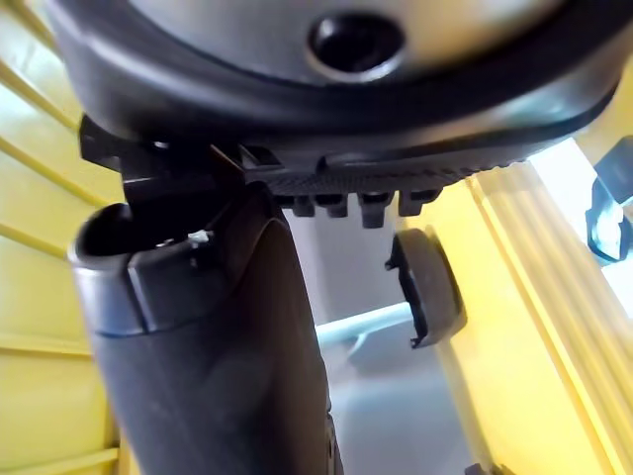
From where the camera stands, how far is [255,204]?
65mm

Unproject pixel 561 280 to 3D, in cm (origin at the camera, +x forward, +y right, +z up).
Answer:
(16.8, 13.4, -2.2)

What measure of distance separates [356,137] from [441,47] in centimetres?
2.0

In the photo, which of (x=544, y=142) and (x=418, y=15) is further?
(x=544, y=142)

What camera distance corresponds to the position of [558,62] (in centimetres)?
5.1

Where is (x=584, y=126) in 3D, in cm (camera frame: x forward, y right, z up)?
(6.6, 5.8, 2.6)

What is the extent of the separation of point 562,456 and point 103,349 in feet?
0.815

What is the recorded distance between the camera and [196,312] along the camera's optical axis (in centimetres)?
4.9

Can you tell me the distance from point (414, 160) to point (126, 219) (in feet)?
0.214

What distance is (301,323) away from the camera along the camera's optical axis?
0.248ft

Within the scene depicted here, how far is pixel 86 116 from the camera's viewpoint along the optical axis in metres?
0.070

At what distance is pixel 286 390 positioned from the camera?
0.063 metres

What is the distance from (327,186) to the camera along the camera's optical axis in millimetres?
93

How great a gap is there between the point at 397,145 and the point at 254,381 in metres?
0.055

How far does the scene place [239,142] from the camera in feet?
0.203

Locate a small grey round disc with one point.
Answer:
[431, 287]
